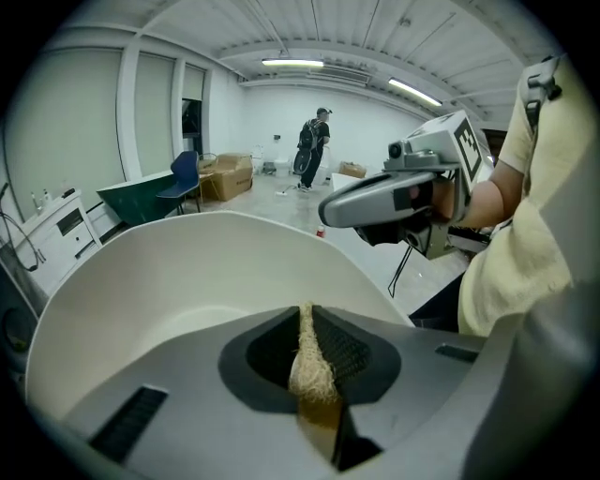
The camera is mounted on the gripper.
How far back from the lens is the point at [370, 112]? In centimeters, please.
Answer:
268.4 centimeters
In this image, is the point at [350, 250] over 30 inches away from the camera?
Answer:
yep
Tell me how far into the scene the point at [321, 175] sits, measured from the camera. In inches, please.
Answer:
132.3 inches
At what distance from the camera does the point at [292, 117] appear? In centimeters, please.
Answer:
302.6 centimeters
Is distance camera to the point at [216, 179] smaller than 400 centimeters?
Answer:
yep
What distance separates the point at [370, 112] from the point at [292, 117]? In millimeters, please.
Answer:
2029 millimeters
